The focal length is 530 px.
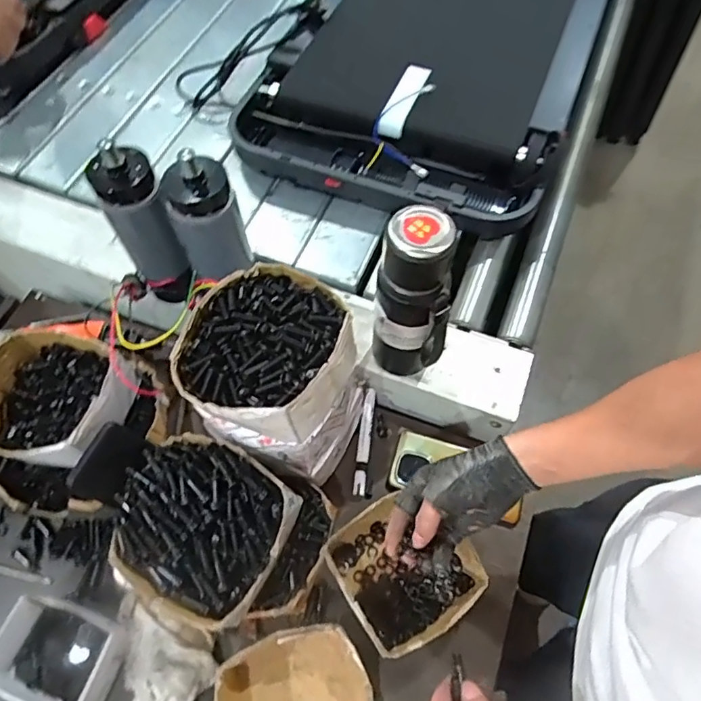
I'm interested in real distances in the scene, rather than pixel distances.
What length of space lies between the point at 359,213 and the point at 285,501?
452 mm

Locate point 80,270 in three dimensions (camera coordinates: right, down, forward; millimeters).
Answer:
(-395, -116, 768)

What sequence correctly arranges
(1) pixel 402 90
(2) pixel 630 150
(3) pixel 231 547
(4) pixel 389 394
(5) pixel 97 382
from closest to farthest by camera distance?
(3) pixel 231 547
(5) pixel 97 382
(4) pixel 389 394
(1) pixel 402 90
(2) pixel 630 150

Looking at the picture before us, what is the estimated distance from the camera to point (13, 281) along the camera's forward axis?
940 millimetres

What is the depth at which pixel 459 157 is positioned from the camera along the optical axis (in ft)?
2.556

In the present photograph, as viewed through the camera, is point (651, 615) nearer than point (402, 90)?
Yes

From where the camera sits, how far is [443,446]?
67.9 centimetres

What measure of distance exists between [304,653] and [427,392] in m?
0.330

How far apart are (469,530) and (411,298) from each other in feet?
0.781

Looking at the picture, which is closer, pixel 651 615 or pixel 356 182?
pixel 651 615

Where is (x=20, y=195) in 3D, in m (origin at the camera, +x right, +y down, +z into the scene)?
(-0.523, -0.245, 0.834)

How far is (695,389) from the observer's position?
390mm

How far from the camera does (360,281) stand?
29.34 inches

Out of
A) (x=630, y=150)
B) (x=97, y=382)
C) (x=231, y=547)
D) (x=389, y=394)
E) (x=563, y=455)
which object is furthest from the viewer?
(x=630, y=150)

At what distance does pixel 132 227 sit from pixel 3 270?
461 mm

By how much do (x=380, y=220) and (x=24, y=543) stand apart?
0.631 meters

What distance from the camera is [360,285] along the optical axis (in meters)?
0.744

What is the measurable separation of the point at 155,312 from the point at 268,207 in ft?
0.822

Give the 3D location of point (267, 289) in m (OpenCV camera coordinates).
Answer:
(-0.081, -0.059, 0.511)

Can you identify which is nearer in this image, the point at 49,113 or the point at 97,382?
the point at 97,382

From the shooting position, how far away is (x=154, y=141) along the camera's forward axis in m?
0.892

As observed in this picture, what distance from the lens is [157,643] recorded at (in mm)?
559

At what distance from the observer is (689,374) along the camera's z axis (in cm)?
39.6
